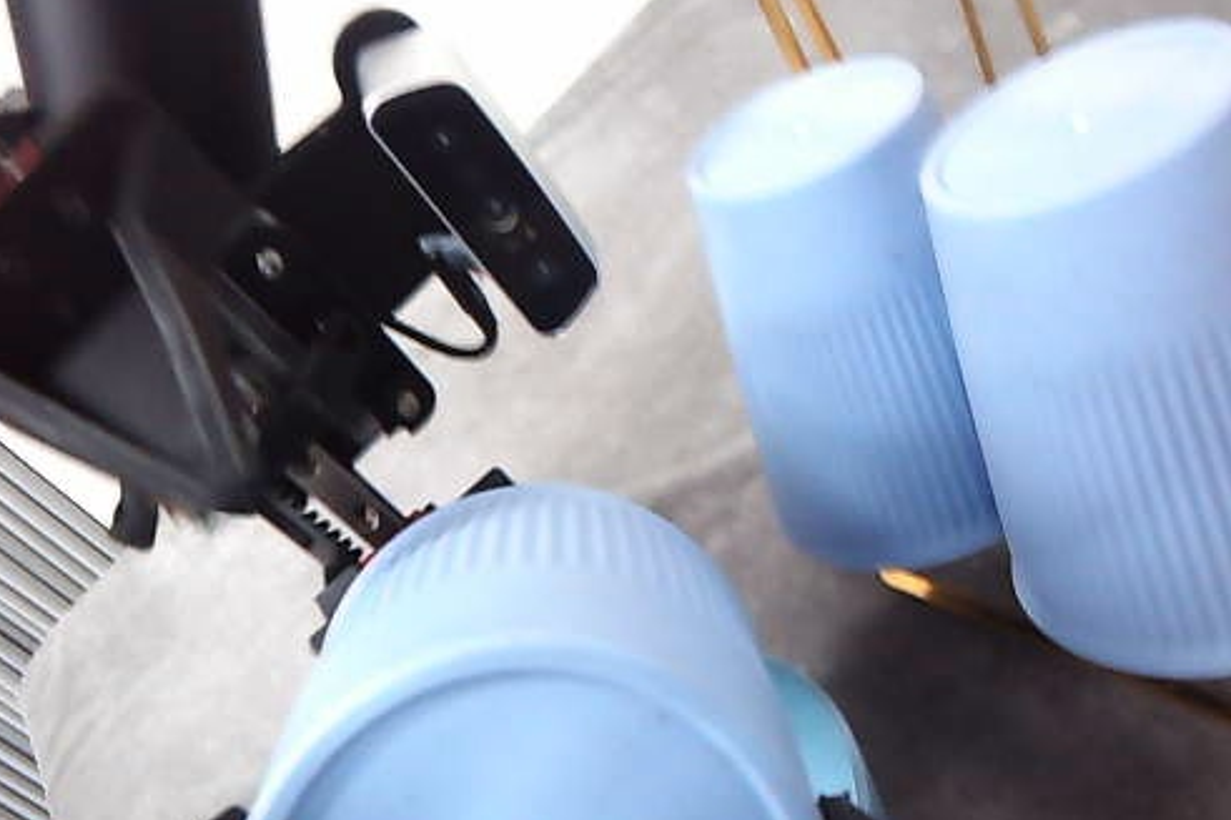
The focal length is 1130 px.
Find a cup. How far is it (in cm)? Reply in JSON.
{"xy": [1121, 199], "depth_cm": 18.4}
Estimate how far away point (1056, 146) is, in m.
0.20
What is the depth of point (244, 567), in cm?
66.9
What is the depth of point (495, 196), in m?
0.23
